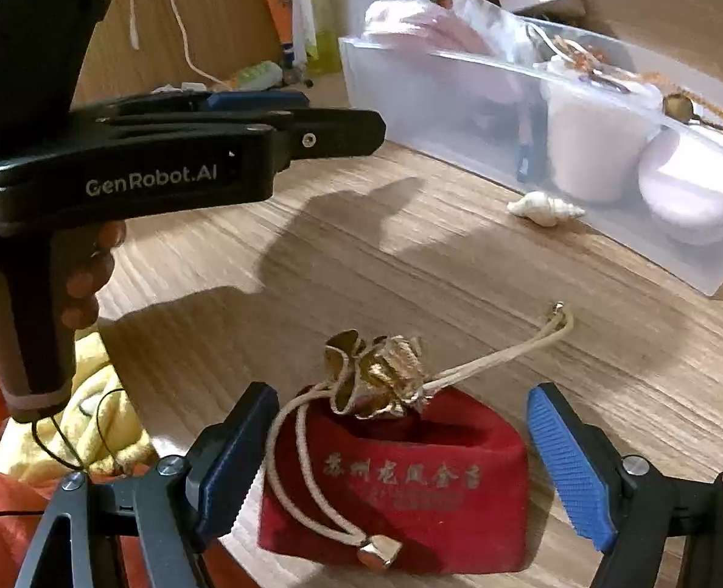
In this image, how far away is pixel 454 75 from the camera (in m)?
0.167

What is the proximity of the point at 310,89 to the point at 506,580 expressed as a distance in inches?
16.48

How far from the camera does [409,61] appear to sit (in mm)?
182

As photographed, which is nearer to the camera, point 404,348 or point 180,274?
point 404,348

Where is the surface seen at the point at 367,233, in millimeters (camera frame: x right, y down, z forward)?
(3, -30, 189)

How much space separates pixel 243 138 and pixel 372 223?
116mm

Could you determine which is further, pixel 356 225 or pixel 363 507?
pixel 356 225

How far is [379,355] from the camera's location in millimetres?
107

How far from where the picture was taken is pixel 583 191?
0.155 m

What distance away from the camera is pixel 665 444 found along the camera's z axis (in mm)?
93

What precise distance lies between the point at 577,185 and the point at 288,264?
0.148 metres

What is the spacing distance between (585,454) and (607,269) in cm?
11.3

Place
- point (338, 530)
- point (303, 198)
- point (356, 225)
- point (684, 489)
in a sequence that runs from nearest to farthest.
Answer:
point (684, 489) → point (338, 530) → point (356, 225) → point (303, 198)

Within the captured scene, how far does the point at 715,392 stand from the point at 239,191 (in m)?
0.186

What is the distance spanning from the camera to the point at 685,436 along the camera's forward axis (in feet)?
0.302

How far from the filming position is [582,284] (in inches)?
5.73

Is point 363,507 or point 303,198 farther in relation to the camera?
point 303,198

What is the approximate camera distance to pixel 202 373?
0.492ft

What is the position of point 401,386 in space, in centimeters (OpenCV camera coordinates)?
(1.2, 2.7, 10.8)

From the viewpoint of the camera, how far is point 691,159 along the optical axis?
0.321 feet

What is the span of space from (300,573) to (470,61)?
22.3 centimetres

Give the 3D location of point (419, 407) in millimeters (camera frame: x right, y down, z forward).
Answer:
(16, 33, 105)

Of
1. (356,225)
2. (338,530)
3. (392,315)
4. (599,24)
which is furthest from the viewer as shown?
(599,24)
